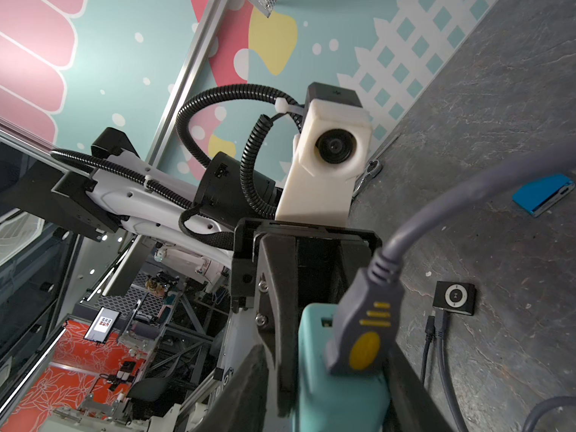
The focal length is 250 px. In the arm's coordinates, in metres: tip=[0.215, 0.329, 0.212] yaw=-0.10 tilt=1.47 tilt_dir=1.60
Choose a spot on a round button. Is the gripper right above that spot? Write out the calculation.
Round button: at (453, 297)
Where the gripper would land: (319, 364)
Error right in the picture ≈ -0.009 m, after correcting for the viewing angle (in raw pixels, the point is right of the landing spot)
Error up in the picture ≈ 0.128 m
Picture right, in the arm's axes = (cos(yaw), sin(yaw)) = (cos(-0.10), sin(-0.10)) = (0.995, -0.100)
Picture up, in the arm's axes = (-sin(yaw), cos(yaw)) = (0.100, 0.995)
Move = error right · picture right + error up · picture up = -0.009 · (0.995, -0.100) + 0.128 · (0.100, 0.995) = (0.004, 0.128) m
Target = tip + move = (0.215, 0.329) + (0.004, 0.128) = (0.219, 0.457) m
Distance to move = √(0.004² + 0.128²) = 0.128 m
Lined up (within 0.02 m)? 0.128 ≥ 0.02, so no
